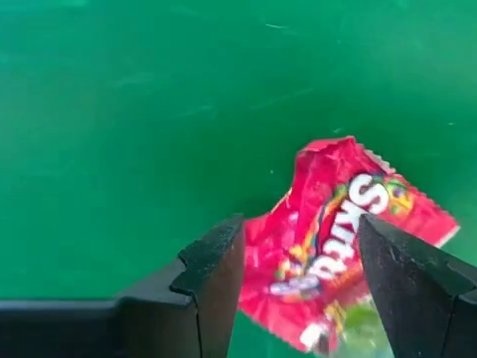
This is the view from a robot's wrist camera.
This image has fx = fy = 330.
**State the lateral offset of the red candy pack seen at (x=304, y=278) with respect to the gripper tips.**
About 0.1 cm left, I think.

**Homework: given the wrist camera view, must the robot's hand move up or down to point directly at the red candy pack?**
Camera frame says down.

